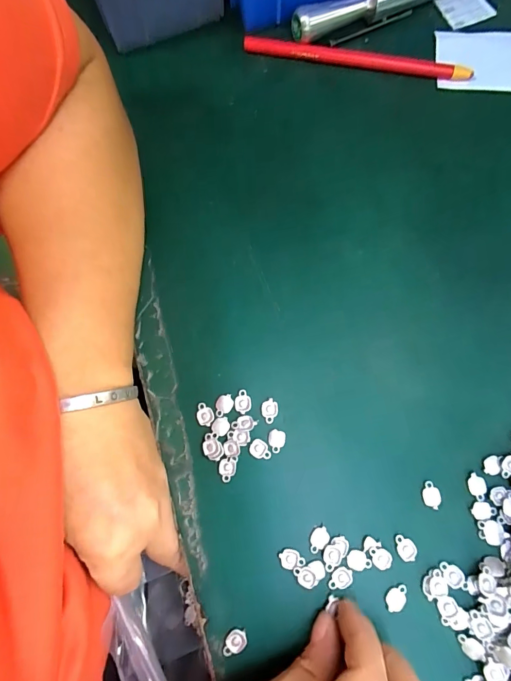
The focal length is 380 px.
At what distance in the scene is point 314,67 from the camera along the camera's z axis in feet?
0.936

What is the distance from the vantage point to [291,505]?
21.4cm

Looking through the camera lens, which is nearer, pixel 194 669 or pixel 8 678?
pixel 8 678

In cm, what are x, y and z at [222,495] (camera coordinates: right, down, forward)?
(-1.9, 8.9, 21.6)

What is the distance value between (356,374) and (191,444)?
0.109 meters

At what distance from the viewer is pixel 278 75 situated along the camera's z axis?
0.925 feet

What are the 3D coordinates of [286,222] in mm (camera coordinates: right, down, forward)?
(21, -81, 257)

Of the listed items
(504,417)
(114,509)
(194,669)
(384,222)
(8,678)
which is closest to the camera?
(8,678)

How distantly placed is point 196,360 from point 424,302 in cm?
15.0

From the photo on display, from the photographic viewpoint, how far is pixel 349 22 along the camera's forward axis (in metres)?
0.284

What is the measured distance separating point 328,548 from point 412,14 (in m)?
0.390

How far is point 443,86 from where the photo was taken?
0.280 meters

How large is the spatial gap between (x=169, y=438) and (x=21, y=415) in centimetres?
8.4

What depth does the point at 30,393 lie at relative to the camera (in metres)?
0.168

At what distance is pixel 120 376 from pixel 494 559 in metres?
0.226

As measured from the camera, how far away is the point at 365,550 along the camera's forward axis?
8.14 inches

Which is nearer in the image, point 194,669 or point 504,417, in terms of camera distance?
point 504,417

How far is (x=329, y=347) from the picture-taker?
0.238 metres

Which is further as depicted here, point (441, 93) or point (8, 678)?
point (441, 93)

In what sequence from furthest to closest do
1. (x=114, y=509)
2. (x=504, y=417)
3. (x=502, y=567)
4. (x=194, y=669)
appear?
(x=194, y=669), (x=504, y=417), (x=502, y=567), (x=114, y=509)

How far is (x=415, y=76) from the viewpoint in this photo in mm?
281

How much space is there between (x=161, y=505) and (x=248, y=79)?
299mm

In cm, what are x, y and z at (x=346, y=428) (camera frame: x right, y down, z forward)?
(5.4, 5.3, 22.4)
